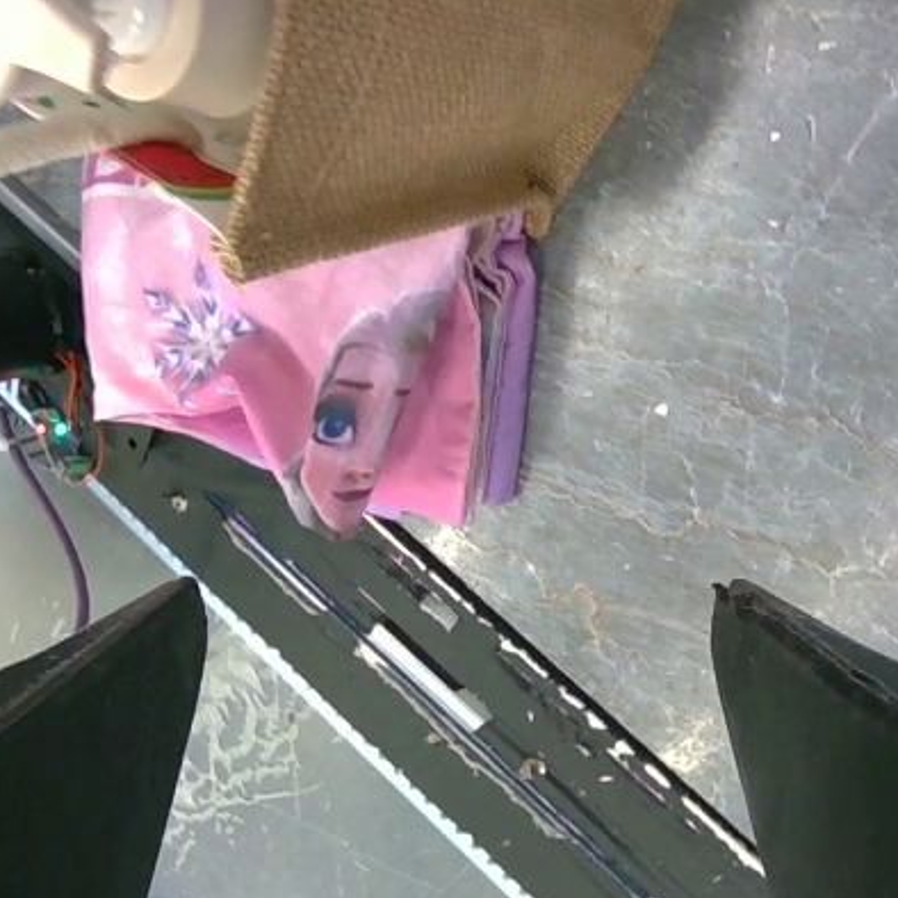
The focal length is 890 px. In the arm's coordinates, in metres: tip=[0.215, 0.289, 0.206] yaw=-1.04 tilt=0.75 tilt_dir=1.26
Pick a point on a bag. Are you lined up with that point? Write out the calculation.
Bag: at (420, 96)
Going straight down, the gripper lands at: (753, 393)
Offset right in the picture: about -0.061 m
Offset up in the picture: about 0.087 m
Picture right, in the arm's axes = (cos(yaw), sin(yaw)) = (cos(-1.04), sin(-1.04)) = (0.506, -0.862)
Picture up, in the arm's axes = (-sin(yaw), cos(yaw)) = (0.862, 0.506)
Move = offset right * picture right + offset up * picture up = -0.061 * (0.506, -0.862) + 0.087 * (0.862, 0.506) = (0.044, 0.097) m
New position = tip + move = (0.215, 0.289) + (0.044, 0.097) = (0.259, 0.386) m
Distance to move = sqrt(0.044^2 + 0.097^2) = 0.107 m
Lined up (within 0.02 m)? 0.107 >= 0.02, so no
